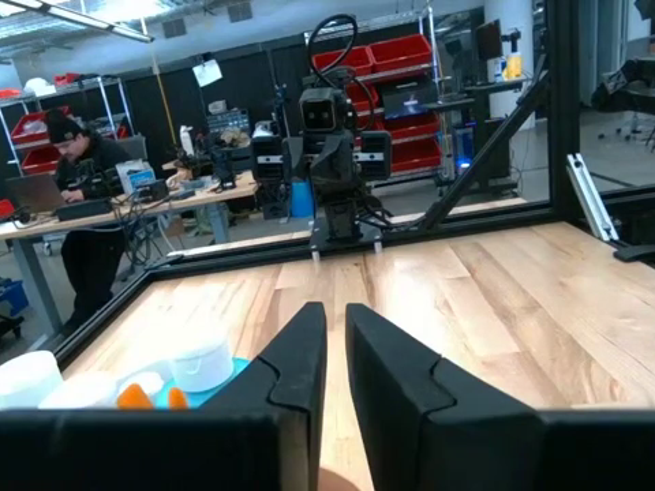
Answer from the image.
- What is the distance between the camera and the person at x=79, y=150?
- approx. 2.26 m
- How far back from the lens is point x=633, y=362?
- approx. 0.39 m
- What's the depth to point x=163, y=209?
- approx. 2.06 m
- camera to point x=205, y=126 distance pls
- approx. 4.54 m
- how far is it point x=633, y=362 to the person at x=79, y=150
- approx. 2.52 m
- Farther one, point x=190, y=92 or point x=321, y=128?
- point x=190, y=92
